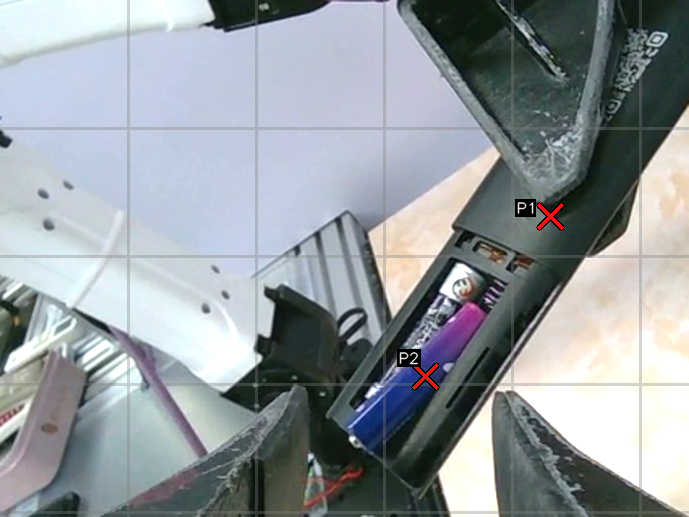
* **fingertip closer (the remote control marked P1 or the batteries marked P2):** the batteries
